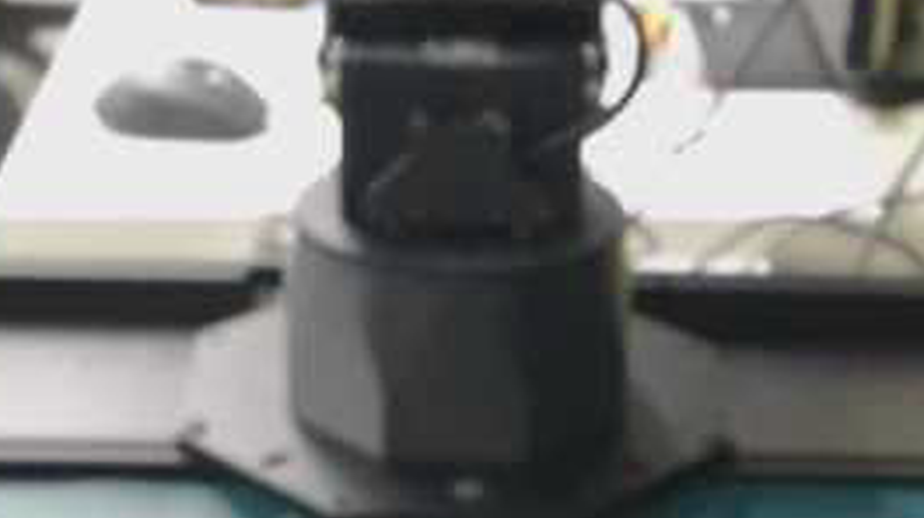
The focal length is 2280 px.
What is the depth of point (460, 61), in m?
0.64
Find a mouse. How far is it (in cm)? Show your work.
Pixel: (180, 99)
Edge pixels: (99, 98), (264, 98)
Apparent size = 264 - 99 = 165 px
Physical size ~ 9.1 cm
Depth = focal length * physical size / apparent size = 2280 * 9.1 / 165 = 125.7 cm
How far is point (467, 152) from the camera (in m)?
0.65
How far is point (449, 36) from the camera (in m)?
0.64
